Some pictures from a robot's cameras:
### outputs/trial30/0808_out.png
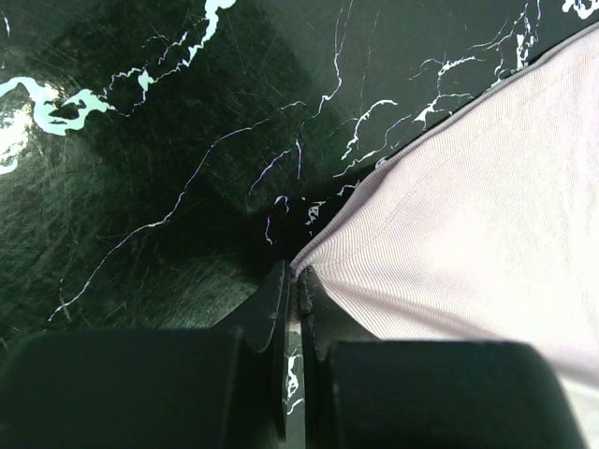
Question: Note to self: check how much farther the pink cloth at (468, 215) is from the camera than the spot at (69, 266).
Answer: 3 in

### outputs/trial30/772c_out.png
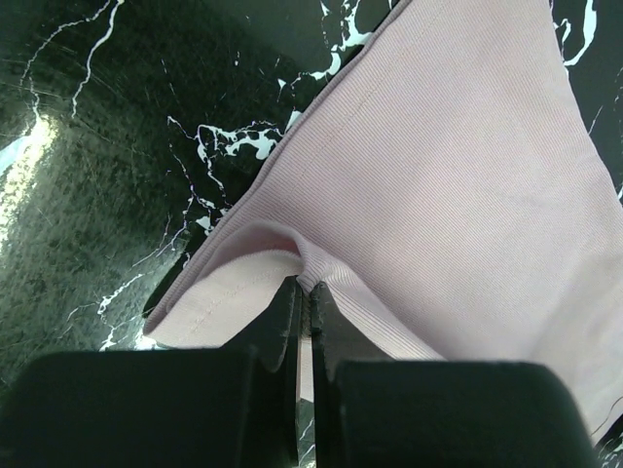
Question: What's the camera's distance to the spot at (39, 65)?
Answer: 5 in

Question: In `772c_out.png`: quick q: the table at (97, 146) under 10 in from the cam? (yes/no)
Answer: yes

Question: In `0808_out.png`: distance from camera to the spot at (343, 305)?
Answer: 7 in

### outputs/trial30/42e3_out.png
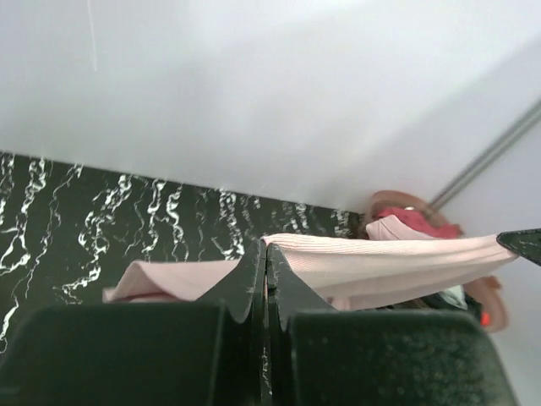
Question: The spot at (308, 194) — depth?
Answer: 36 in

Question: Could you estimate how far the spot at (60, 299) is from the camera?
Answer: 20 in

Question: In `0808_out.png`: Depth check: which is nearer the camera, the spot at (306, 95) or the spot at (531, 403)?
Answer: the spot at (531, 403)

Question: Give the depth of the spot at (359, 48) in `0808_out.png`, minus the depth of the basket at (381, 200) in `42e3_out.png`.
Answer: -31 in

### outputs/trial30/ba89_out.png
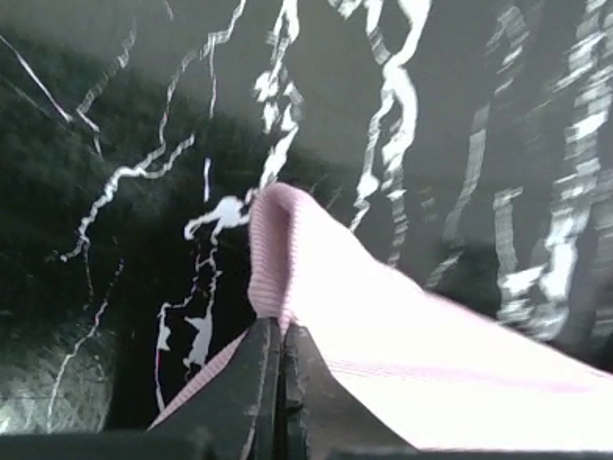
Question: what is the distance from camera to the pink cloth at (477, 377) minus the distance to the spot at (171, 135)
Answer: 2 in

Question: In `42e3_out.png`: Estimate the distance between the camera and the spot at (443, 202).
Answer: 40 in

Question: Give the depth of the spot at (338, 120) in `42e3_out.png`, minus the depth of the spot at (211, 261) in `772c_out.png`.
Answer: 22 in

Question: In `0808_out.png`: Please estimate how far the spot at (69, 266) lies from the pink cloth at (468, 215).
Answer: 8 in

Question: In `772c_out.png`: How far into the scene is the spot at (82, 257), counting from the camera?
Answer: 7 in

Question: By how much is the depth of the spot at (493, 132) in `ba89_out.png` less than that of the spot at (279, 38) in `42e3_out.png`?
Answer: 13 in

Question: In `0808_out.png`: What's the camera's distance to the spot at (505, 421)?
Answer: 1 in

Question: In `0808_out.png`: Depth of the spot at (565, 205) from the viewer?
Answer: 10 in

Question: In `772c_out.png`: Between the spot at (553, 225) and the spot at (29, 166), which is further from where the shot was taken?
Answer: the spot at (553, 225)

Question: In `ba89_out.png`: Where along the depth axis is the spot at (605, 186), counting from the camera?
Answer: 13 in

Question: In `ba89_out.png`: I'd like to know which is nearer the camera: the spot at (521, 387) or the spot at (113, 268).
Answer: the spot at (113, 268)

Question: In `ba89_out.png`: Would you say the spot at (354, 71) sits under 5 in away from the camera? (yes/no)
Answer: no

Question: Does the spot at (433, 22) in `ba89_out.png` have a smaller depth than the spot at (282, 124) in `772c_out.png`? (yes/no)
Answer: no

